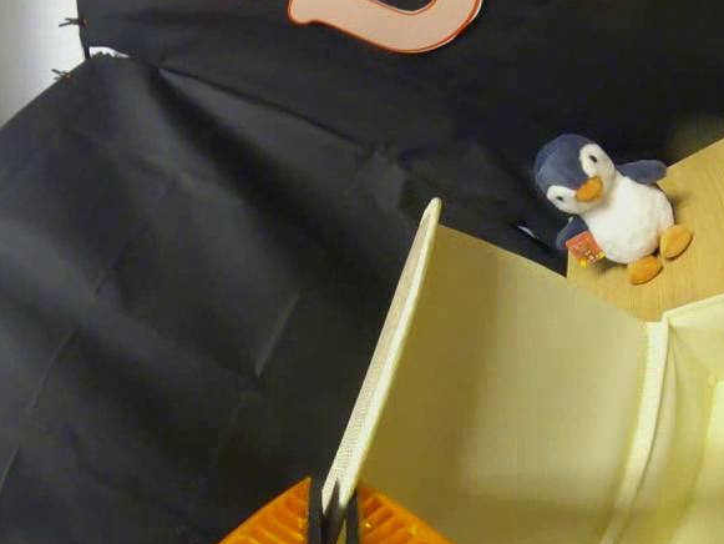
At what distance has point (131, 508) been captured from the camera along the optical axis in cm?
57.5

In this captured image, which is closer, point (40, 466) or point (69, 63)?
point (40, 466)

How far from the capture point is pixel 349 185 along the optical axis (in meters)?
0.874

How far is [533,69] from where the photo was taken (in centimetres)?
56.1

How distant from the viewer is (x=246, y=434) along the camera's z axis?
69.9cm

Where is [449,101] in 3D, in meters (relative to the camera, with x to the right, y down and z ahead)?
(0.172, -0.381, 0.720)

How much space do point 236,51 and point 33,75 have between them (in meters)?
0.833

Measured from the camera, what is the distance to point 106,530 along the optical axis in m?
0.538

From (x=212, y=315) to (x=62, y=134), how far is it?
0.668 metres

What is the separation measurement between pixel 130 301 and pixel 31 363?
270mm

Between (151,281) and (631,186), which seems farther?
(151,281)

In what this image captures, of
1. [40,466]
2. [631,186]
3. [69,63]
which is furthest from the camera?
[69,63]

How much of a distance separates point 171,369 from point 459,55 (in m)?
0.842

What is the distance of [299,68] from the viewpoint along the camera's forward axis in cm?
74.8

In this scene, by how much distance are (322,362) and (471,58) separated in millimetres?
713

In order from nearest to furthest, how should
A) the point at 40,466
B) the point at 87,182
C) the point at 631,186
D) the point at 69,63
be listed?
the point at 631,186 < the point at 40,466 < the point at 87,182 < the point at 69,63

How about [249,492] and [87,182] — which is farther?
[87,182]

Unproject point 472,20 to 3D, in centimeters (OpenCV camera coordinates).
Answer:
(18.5, -46.8, 52.1)

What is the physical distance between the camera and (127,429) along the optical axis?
0.631 meters

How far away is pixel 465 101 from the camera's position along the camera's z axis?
702 mm

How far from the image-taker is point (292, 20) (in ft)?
2.068

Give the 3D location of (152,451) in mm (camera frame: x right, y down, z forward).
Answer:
(-397, 383, 632)

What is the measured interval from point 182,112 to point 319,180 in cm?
38.6
